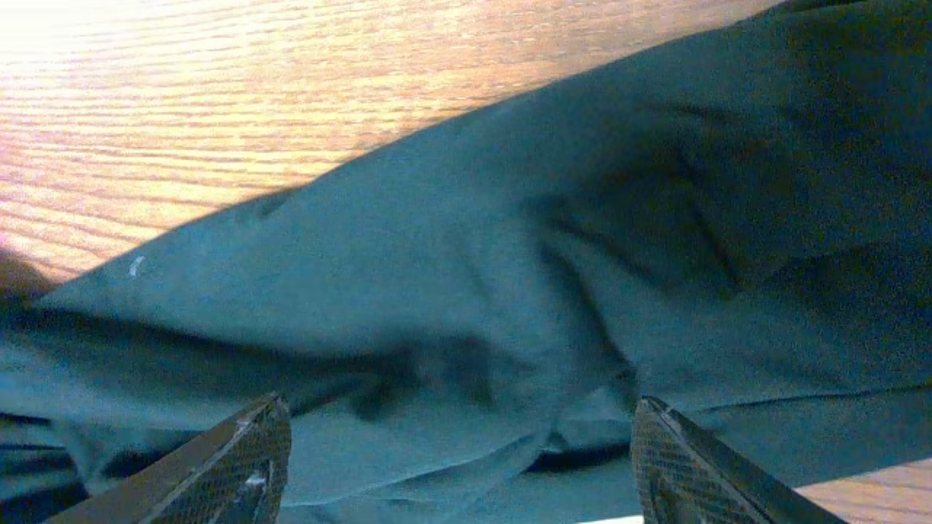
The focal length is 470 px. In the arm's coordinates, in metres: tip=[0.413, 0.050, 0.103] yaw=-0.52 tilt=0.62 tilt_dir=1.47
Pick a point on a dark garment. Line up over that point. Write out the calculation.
Dark garment: at (645, 233)
Spot straight below the gripper: (532, 377)
Gap right in the picture ~ 0.046 m
Gap up in the picture ~ 0.059 m
Picture right, in the arm's axes = (cos(yaw), sin(yaw)) = (cos(-0.52), sin(-0.52)) = (0.868, -0.497)
Picture up, in the arm's axes = (-sin(yaw), cos(yaw)) = (0.497, 0.868)
Move = gap right * picture right + gap up * picture up = 0.046 * (0.868, -0.497) + 0.059 * (0.497, 0.868) = (0.069, 0.028) m
New position = tip + move = (0.413, 0.050) + (0.069, 0.028) = (0.482, 0.078) m
Length of the move = sqrt(0.069**2 + 0.028**2) = 0.074 m
Lined up to begin with (within 0.02 m)? 0.074 >= 0.02, so no
